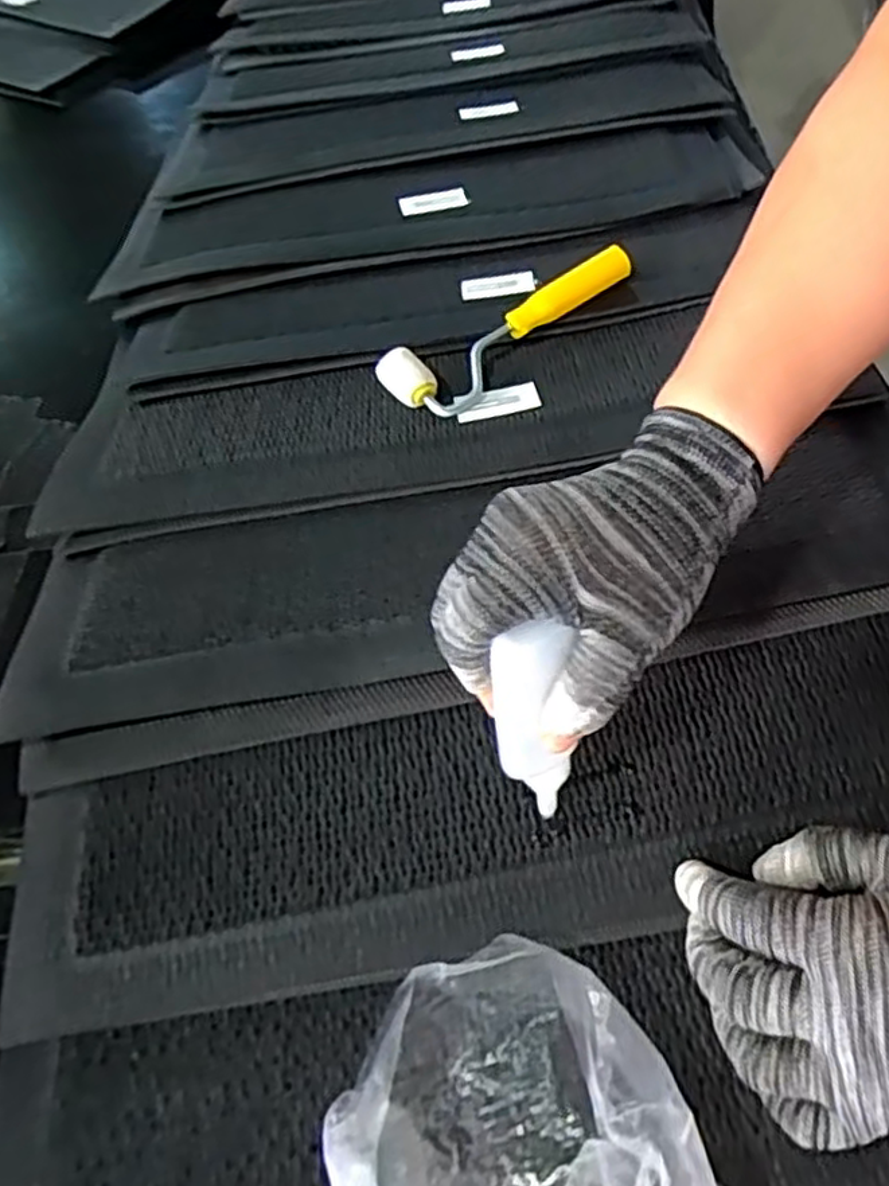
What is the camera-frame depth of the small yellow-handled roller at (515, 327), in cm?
52.7
